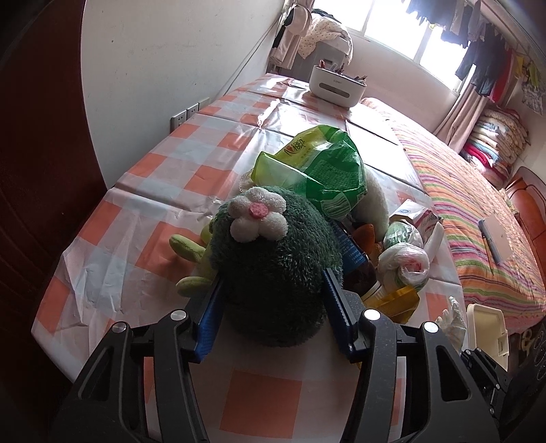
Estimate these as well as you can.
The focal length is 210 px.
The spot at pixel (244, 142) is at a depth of 33 cm.
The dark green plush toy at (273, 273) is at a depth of 10 cm.
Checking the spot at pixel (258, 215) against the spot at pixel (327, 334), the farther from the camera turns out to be the spot at pixel (327, 334).
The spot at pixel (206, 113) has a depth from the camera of 39 cm.
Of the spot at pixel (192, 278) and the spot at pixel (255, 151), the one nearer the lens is the spot at pixel (192, 278).
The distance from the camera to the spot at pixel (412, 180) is 42 cm.
